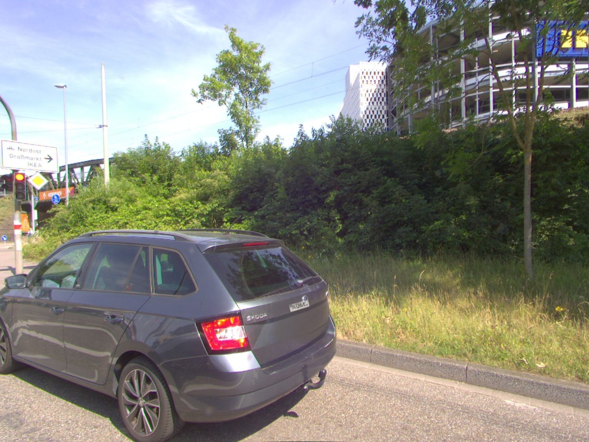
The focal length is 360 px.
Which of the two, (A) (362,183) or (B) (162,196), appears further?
(B) (162,196)

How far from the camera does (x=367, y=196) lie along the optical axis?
11.8 metres

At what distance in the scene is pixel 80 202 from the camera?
17163 mm

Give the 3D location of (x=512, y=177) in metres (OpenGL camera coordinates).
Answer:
(6.48, 1.24, -10.62)

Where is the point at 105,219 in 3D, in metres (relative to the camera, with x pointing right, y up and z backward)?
(-8.26, 0.06, -16.03)

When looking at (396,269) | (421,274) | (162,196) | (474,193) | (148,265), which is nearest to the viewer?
(148,265)

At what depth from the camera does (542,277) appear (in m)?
7.43

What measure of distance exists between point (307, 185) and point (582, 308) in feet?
24.3

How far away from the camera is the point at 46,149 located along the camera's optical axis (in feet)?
39.8

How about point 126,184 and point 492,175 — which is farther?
point 126,184

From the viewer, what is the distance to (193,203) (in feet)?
48.9

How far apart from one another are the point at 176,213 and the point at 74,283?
12.1 metres

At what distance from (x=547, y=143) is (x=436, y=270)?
624cm

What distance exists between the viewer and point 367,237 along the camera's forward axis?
10.3 metres

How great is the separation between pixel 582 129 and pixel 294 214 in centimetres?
965

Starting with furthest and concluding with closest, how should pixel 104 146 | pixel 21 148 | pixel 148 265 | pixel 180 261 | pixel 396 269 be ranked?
pixel 104 146 → pixel 21 148 → pixel 396 269 → pixel 148 265 → pixel 180 261

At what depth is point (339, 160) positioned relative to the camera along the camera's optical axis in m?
13.8

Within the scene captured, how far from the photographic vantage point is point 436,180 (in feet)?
42.8

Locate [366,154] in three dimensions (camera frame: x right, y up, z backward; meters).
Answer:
(2.29, 2.02, -11.41)

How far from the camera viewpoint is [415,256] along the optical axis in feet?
32.1

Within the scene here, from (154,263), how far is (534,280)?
7.14 meters

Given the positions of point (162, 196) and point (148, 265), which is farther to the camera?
point (162, 196)

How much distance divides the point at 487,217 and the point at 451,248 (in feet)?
4.79
